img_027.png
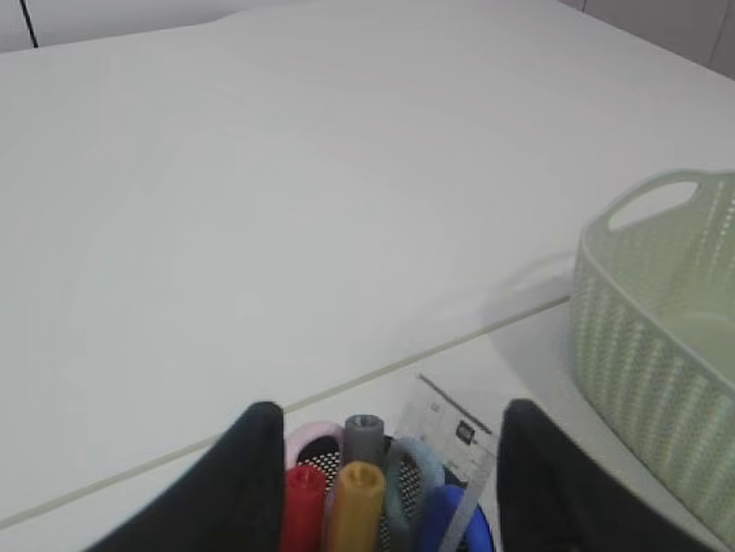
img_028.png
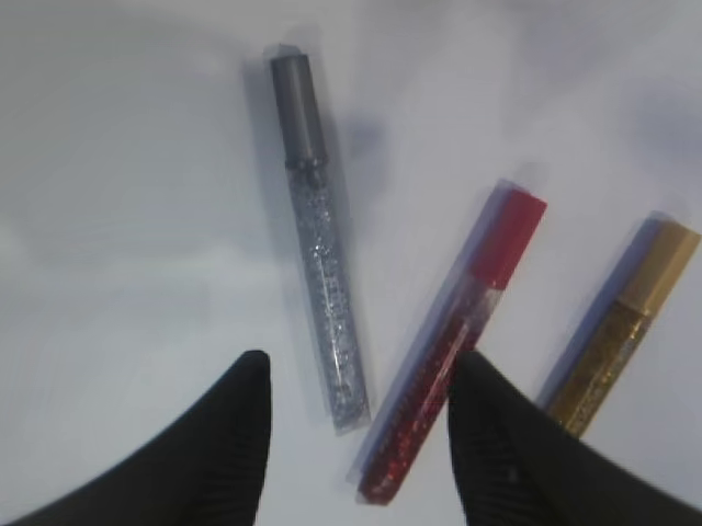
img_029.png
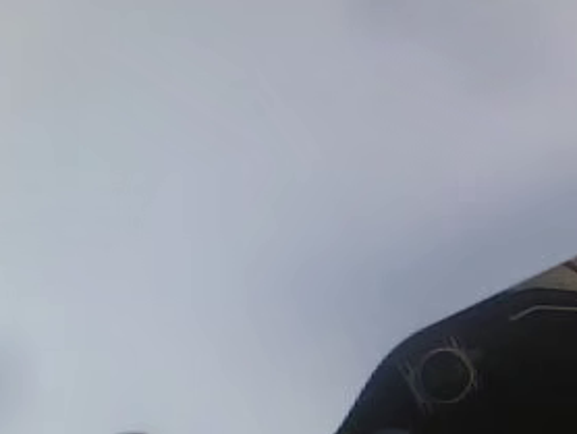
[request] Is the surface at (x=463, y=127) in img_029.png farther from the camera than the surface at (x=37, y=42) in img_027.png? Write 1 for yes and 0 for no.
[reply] 0
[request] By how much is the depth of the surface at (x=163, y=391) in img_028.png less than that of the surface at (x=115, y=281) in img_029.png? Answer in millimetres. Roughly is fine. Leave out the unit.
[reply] 164
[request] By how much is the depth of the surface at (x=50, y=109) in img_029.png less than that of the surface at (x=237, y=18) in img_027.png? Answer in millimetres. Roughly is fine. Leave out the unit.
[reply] 445
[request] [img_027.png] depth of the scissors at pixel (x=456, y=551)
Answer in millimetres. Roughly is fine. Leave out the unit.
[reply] 180
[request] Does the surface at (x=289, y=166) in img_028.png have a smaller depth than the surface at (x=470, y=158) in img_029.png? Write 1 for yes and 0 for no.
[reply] 1
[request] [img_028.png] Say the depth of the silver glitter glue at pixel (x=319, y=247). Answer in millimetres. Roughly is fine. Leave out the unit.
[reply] 177
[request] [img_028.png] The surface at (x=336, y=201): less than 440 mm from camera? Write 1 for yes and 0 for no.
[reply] 1
